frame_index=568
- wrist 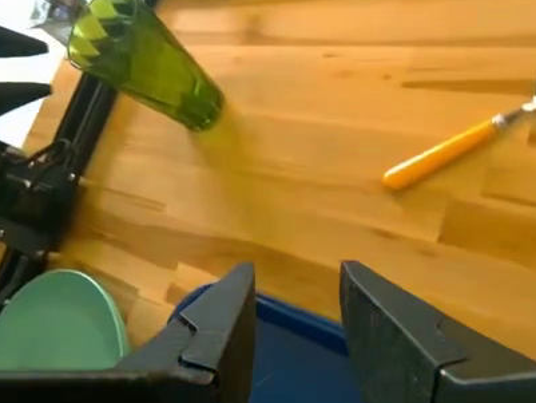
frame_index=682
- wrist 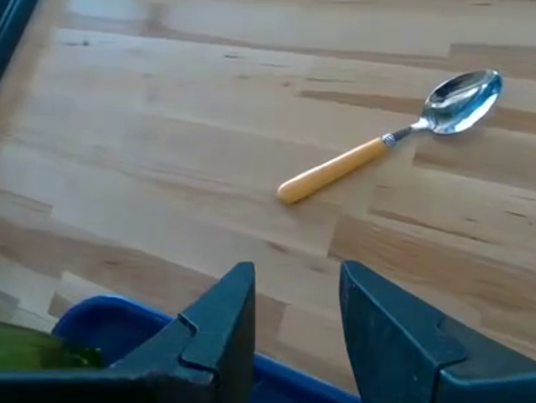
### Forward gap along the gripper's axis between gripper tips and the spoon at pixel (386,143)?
Estimated 10.1 inches.

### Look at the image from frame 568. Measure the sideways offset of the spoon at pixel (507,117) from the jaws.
Probably 7.4 inches right.

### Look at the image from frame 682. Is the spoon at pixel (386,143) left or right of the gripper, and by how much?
Around 3.7 inches right.

